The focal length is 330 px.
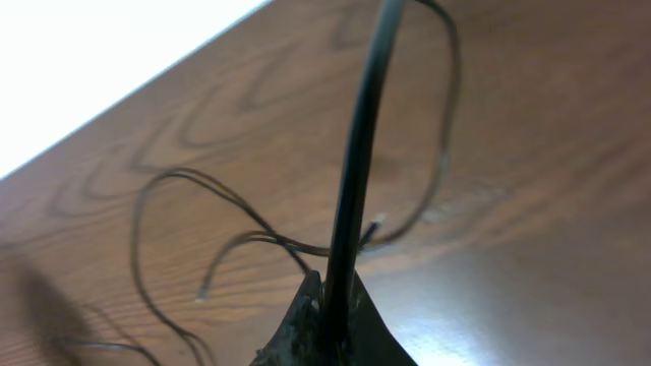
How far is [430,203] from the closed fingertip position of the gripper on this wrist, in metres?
0.265

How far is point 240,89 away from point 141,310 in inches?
13.41

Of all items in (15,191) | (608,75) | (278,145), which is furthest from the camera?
(15,191)

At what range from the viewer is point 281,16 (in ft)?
1.306

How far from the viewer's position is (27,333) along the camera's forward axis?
552mm

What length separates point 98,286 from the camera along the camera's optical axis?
0.497m

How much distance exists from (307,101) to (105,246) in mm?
381

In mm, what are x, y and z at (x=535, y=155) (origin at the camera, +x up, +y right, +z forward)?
(25, 198, 304)

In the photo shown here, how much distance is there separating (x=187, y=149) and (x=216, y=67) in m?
0.115

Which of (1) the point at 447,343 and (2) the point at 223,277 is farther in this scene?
(2) the point at 223,277

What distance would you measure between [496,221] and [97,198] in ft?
1.791

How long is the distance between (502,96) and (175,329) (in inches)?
19.14

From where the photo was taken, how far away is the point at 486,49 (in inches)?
12.60

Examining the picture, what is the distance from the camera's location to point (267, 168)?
0.401 metres

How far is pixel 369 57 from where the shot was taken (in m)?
0.359

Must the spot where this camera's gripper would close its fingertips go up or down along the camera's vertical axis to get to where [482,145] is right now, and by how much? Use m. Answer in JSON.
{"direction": "up", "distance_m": 0.070}

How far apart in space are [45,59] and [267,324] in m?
0.393

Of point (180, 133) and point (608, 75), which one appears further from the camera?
point (180, 133)

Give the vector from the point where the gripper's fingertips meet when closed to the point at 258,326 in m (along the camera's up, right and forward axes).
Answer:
(-0.142, -0.077, 0.306)

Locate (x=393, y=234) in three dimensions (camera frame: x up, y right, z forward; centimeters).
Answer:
(-5.5, 7.4, 34.8)

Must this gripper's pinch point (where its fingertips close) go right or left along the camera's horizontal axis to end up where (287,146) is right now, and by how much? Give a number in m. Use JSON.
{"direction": "left", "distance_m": 0.041}

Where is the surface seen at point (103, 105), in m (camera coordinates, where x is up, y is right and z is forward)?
(0.113, -0.324, 0.484)

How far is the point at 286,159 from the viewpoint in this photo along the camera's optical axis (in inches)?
15.44

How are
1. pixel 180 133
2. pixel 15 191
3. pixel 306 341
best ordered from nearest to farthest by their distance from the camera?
1. pixel 306 341
2. pixel 180 133
3. pixel 15 191

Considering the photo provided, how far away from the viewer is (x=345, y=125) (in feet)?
1.207

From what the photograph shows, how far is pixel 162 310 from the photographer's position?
1.487ft
